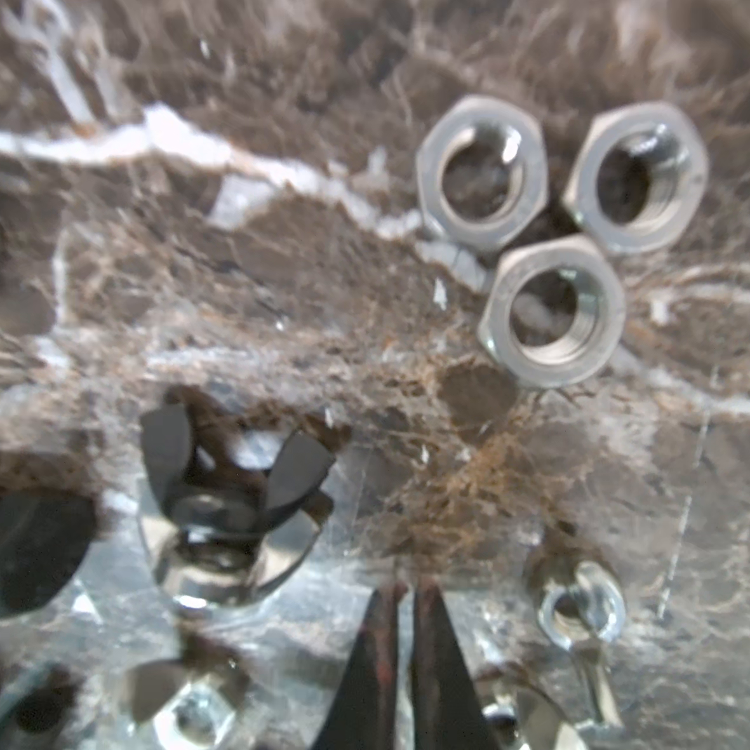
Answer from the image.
<question>How far is the fingertip position from the silver nut at (480, 116)? Roughly is fine.</question>
<answer>92 mm</answer>
<question>For a student exercise: find the displacement, in the gripper frame, from the fingertips to the stray nut at (556, 364). Roughly is fine.</question>
<answer>Right: 26 mm, up: 54 mm, forward: 6 mm</answer>
